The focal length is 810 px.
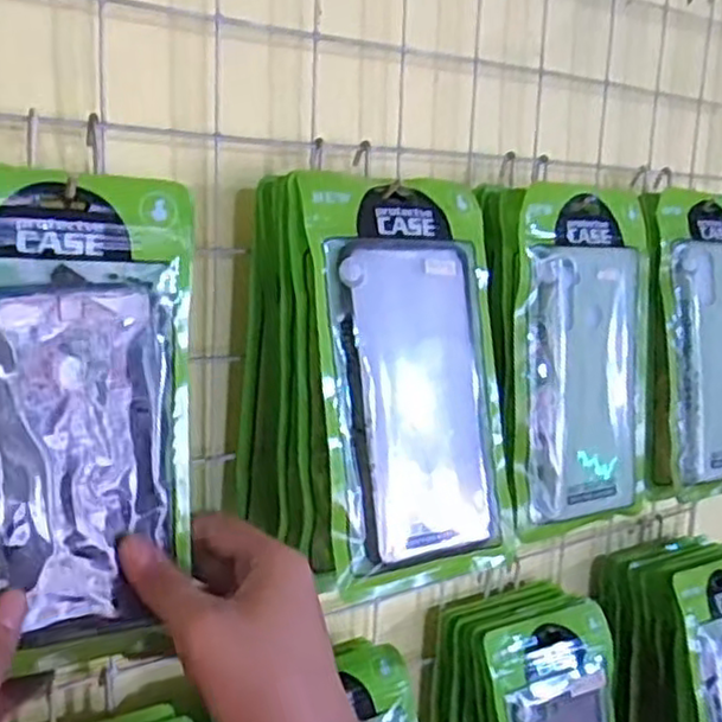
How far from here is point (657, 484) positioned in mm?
550

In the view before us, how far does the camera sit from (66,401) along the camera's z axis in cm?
34.8

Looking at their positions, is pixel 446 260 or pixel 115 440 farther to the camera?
pixel 446 260

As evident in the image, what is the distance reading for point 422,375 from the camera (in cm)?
41.5

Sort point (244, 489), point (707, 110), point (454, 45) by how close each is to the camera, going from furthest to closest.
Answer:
point (707, 110) > point (454, 45) > point (244, 489)

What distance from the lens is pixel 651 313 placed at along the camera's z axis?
533 mm

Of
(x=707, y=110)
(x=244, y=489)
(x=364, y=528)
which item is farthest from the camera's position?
(x=707, y=110)

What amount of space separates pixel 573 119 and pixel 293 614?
40.2 cm

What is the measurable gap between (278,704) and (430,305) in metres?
0.21

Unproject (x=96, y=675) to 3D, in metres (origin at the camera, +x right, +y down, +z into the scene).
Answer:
(-0.145, 0.172, 0.445)

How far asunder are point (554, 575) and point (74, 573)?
1.324ft

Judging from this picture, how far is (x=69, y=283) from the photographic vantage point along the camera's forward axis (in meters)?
0.35

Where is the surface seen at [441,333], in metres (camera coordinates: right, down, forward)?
(0.042, -0.014, 0.426)

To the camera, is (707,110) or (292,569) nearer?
(292,569)

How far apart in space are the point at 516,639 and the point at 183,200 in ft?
1.18

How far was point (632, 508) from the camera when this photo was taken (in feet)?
1.74

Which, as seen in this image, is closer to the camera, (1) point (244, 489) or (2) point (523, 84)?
(1) point (244, 489)

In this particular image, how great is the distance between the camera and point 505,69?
52.8cm

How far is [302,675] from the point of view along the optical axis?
1.062 ft

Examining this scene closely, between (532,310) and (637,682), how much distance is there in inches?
13.51

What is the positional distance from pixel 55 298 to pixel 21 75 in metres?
0.11

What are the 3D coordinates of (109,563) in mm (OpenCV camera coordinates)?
(-111, 89, 359)

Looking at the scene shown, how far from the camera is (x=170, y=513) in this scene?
372 mm
